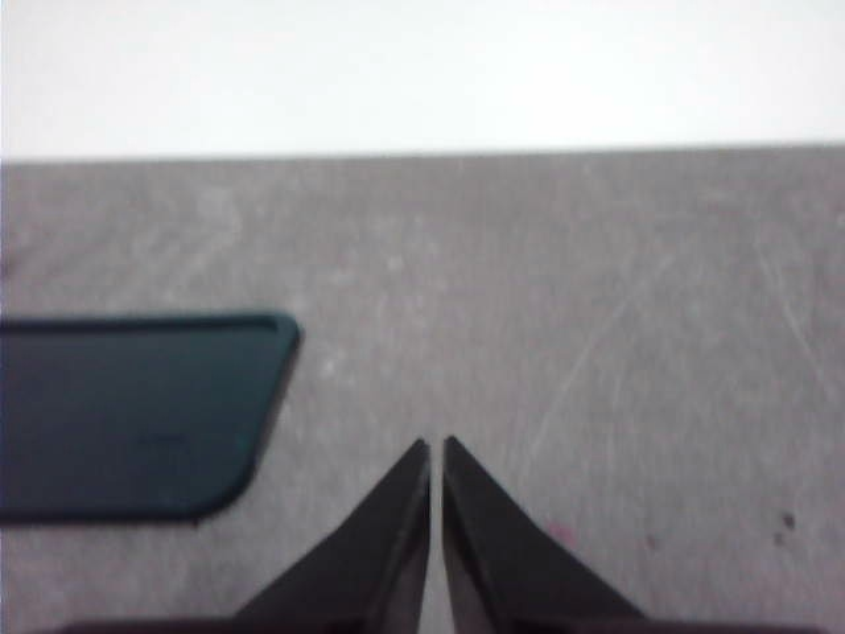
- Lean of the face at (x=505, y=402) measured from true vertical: 90°
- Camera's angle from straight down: 58°
